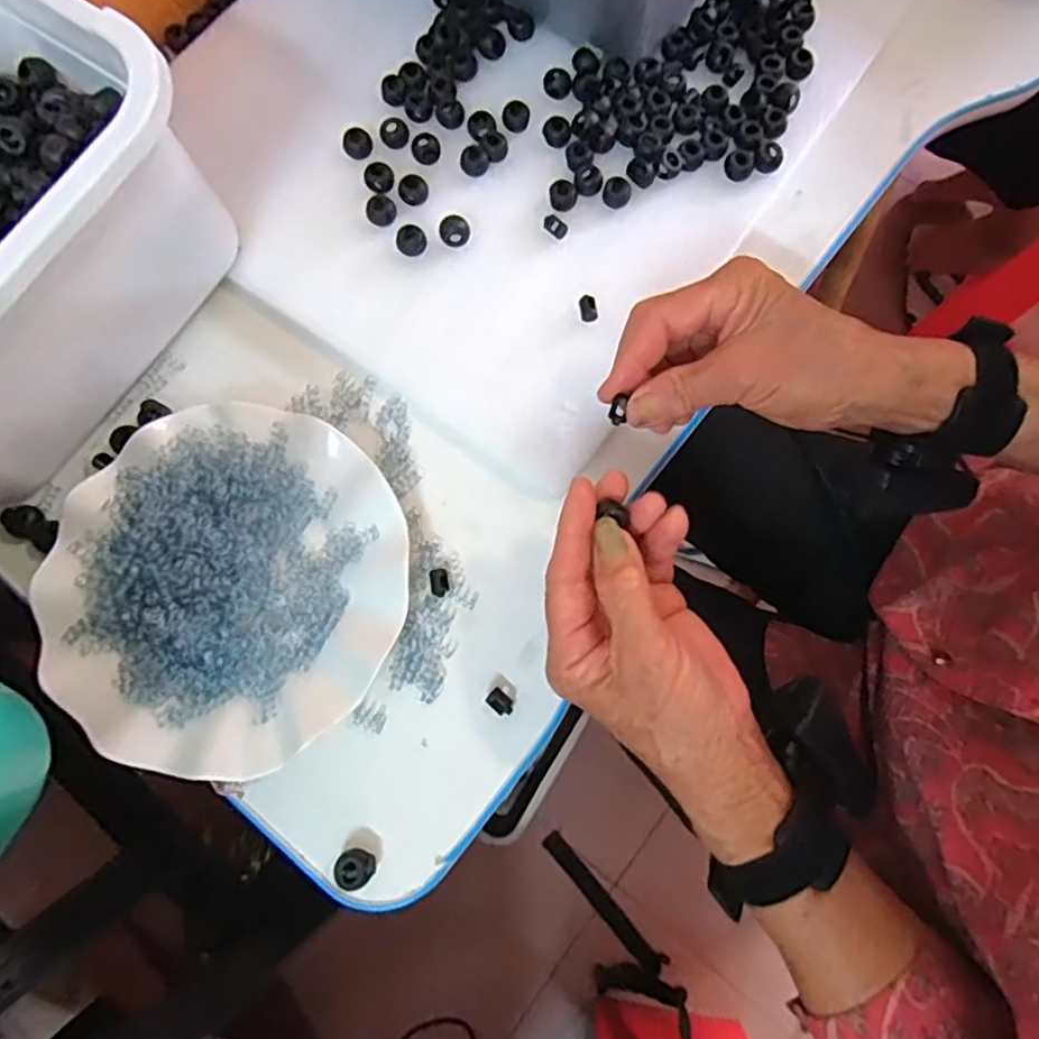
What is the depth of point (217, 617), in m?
0.340
